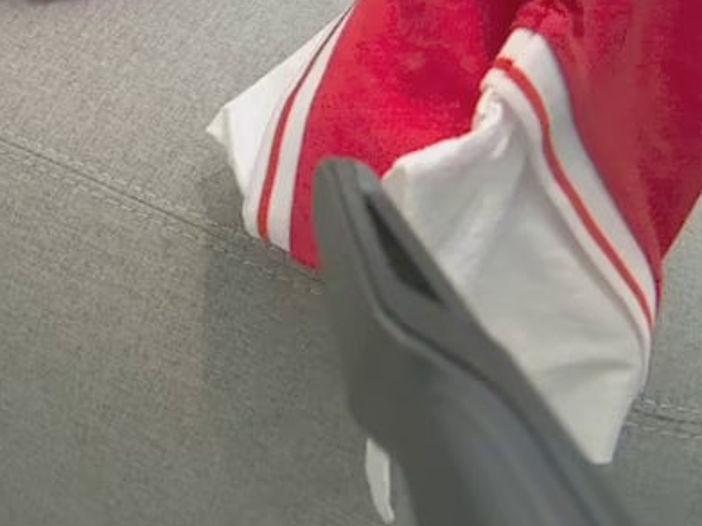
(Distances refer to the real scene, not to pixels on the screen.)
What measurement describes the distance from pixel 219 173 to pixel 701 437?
191 mm

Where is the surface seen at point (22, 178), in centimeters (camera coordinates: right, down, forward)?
(-12.9, -3.2, 33.2)

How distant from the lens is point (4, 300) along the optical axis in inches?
13.33

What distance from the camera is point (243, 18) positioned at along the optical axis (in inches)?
15.95

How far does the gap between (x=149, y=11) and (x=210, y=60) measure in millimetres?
43

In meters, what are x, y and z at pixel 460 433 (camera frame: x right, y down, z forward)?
(0.008, 0.014, 0.080)

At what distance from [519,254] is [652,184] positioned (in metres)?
0.052

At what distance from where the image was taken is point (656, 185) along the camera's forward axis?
292 mm

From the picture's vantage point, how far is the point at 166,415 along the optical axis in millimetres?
346

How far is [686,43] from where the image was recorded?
269mm

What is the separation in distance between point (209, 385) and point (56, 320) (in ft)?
0.213

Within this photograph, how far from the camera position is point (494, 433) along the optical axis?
0.079m

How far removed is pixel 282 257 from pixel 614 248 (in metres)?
0.114

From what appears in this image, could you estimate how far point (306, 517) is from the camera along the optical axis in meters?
0.356

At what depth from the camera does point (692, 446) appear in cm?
34.9

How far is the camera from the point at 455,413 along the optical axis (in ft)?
0.266

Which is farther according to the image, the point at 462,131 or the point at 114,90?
the point at 114,90

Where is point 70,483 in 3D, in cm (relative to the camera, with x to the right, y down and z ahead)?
(-11.9, 9.7, 37.8)

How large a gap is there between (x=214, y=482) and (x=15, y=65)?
0.624ft
